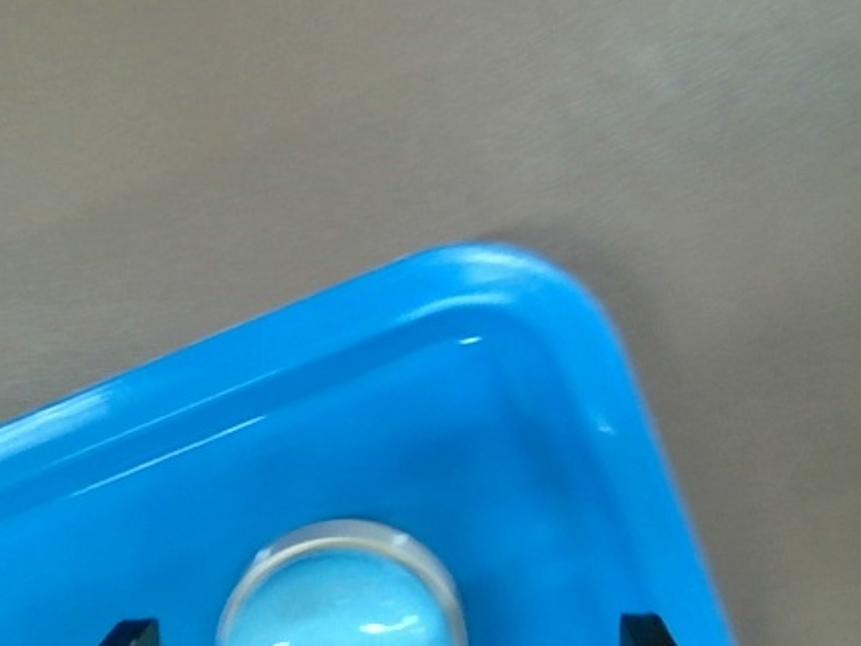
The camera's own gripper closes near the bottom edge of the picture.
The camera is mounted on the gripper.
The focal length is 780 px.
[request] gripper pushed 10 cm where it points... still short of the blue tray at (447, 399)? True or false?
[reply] False
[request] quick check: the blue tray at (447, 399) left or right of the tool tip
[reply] Right
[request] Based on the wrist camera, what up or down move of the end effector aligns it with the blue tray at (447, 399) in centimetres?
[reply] 4.0 cm up
